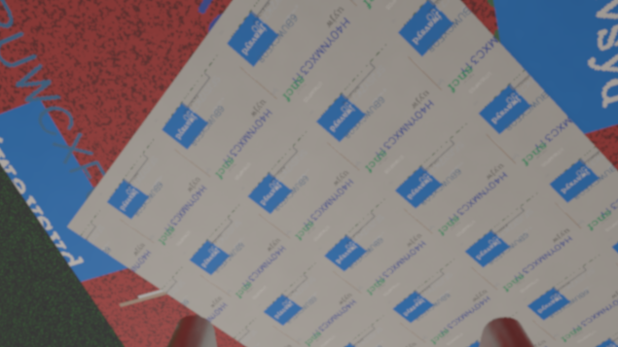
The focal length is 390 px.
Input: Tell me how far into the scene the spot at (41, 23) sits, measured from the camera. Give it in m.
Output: Seen from the camera, the spot at (41, 23) lies at a depth of 0.171 m.
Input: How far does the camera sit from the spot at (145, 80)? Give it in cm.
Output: The spot at (145, 80) lies at roughly 17.9 cm from the camera.
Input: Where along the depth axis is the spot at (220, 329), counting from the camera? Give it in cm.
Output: The depth of the spot at (220, 329) is 23.2 cm.
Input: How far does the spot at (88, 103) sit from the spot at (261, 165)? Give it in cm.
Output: The actual distance between the spot at (261, 165) and the spot at (88, 103) is close to 8.6 cm.
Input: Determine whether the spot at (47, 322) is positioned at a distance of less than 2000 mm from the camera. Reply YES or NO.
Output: YES
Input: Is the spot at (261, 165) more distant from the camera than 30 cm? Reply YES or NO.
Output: NO
